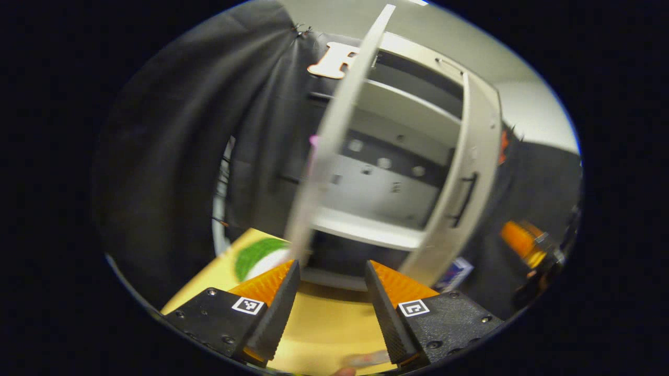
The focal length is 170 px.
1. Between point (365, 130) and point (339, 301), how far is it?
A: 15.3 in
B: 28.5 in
B
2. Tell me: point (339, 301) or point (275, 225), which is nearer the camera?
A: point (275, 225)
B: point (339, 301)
B
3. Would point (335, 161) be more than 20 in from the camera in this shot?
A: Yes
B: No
A
